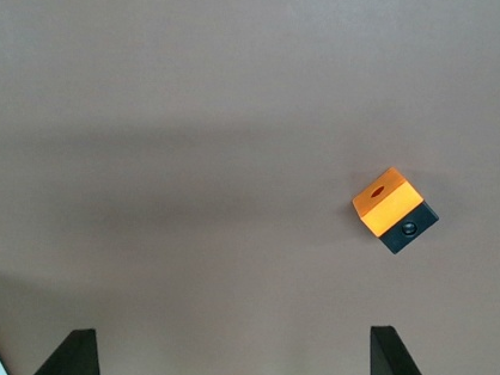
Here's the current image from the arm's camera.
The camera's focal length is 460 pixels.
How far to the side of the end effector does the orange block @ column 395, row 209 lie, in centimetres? Relative to the jaws, the side-to-side position of the orange block @ column 395, row 209 is 16.9 centimetres to the right.
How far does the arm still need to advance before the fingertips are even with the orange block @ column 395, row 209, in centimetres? The remaining forward travel before the fingers are even with the orange block @ column 395, row 209 is 38.2 centimetres.
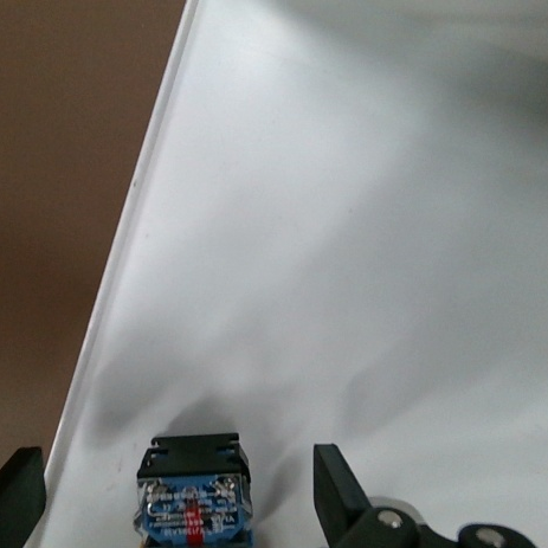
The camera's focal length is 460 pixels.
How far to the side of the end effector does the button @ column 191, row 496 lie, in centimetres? Relative to the jaws, the side-to-side position of the button @ column 191, row 496 is 0.3 centimetres to the right.
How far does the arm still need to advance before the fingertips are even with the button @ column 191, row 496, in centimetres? The remaining forward travel before the fingers are even with the button @ column 191, row 496 is 3.9 centimetres.
